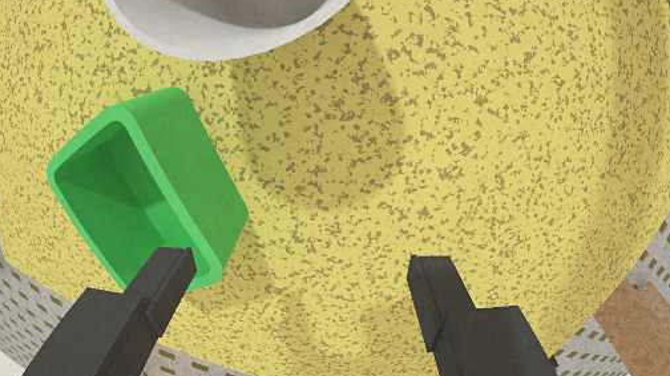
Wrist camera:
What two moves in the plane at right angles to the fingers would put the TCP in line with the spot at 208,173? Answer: 59 millimeters to the left / 7 millimeters up
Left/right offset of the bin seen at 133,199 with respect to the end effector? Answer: 131 millimeters to the left
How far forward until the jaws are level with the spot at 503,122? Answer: 95 millimeters
